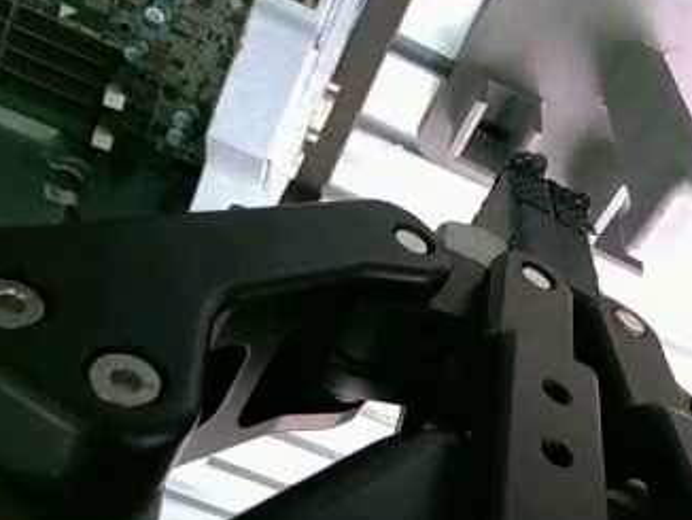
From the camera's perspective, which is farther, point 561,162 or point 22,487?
point 561,162

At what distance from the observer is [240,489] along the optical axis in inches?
20.51

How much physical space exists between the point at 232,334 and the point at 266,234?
0.014m

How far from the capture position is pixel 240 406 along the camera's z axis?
103 millimetres

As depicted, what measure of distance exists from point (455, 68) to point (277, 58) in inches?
7.00

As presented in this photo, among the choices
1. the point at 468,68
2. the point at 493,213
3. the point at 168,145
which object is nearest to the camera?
the point at 493,213

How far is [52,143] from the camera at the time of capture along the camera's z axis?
0.388 meters

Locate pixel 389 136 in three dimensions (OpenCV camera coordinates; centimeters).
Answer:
(2.1, -5.6, 38.9)

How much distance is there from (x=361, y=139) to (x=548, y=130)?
0.086 m

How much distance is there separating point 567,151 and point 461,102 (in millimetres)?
54

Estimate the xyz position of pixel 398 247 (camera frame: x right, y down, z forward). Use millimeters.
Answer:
(7, -2, 112)

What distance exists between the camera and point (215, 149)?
22.0 centimetres

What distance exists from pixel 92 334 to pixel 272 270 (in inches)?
0.95

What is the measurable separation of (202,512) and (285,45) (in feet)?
1.321

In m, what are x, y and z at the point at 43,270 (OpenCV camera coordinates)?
(-0.028, 0.001, 0.084)

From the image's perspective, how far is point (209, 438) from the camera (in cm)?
9.8

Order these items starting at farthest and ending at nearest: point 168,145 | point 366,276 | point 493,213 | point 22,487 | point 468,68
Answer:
point 168,145, point 468,68, point 493,213, point 366,276, point 22,487

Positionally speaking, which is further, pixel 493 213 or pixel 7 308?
pixel 493 213

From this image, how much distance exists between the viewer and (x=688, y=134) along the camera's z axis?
0.262m

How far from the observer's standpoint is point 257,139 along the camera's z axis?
0.211 meters

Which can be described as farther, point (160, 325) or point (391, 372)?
point (391, 372)

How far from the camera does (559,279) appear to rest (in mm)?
120

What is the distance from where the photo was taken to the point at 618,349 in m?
0.113
